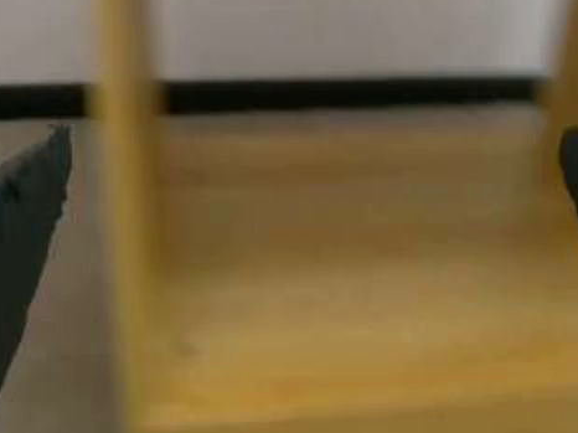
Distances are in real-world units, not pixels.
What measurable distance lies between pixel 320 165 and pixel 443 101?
44.1 cm

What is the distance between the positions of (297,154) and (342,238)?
0.150m

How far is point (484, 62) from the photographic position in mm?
1136

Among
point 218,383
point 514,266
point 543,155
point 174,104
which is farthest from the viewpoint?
point 174,104

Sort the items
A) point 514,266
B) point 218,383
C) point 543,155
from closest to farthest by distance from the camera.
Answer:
1. point 218,383
2. point 514,266
3. point 543,155

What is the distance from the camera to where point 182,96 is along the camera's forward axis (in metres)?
1.067

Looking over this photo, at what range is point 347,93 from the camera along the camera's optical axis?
1118mm

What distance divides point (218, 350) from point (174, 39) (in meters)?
0.560

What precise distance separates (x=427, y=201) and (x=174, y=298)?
33.5 cm

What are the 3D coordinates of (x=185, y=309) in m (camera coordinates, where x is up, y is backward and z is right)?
(-0.069, -0.614, -0.105)

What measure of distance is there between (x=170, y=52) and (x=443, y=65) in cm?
50.4

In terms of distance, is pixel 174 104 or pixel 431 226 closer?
pixel 431 226

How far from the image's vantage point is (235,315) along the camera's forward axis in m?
0.616

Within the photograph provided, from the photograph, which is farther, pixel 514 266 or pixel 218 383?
pixel 514 266

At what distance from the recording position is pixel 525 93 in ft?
3.827

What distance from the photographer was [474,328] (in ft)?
2.042

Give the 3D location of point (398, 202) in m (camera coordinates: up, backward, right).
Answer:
(0.015, -0.766, 0.138)

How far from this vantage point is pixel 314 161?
2.678 feet

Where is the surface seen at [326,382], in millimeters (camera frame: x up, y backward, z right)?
(-113, -567, 34)

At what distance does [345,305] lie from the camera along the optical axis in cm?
63.9

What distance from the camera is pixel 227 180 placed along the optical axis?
2.527 ft

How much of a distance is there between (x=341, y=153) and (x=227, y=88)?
1.054ft

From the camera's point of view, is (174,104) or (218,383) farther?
(174,104)
